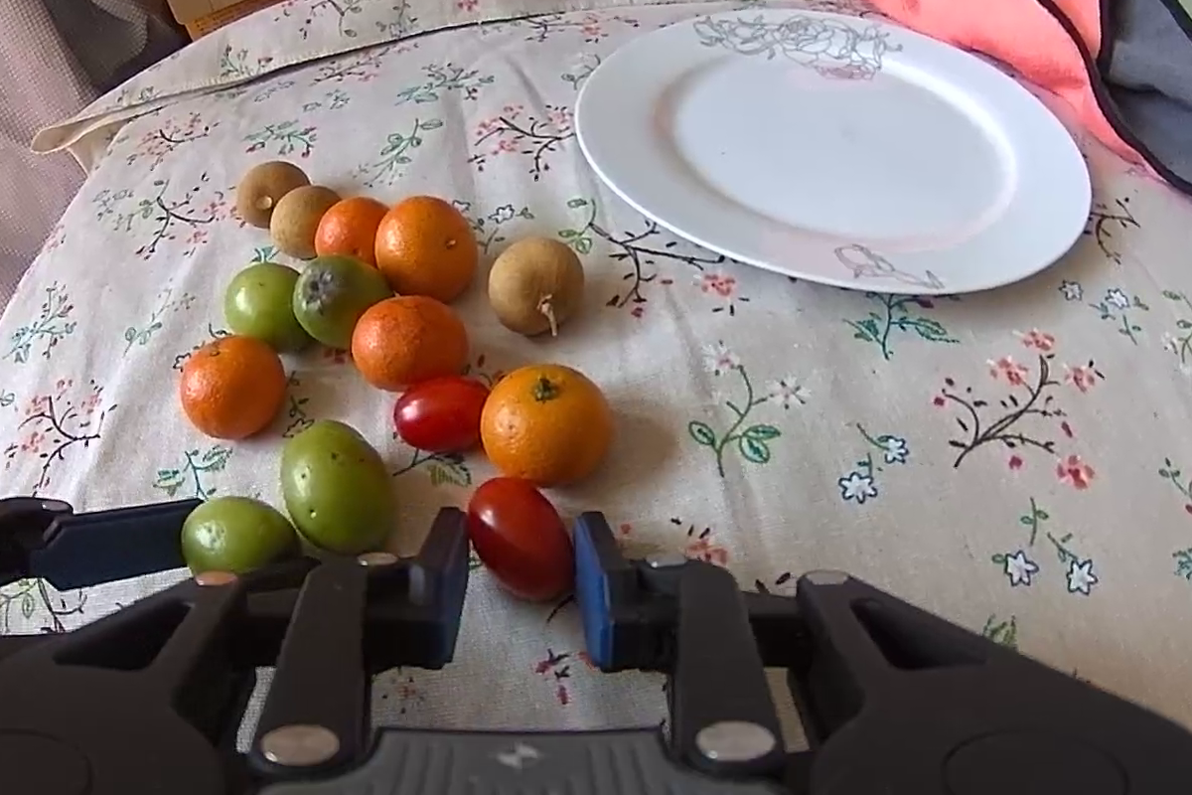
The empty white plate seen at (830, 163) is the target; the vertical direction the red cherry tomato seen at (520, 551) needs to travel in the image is up.
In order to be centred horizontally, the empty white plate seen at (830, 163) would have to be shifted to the left.
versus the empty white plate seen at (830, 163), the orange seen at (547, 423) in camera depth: closer
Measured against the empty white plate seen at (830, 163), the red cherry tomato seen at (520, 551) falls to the left in the image.
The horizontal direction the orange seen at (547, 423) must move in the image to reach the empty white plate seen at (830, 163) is right.
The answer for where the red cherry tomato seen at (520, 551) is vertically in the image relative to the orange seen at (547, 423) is down.
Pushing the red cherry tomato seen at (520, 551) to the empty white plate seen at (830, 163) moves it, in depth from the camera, farther
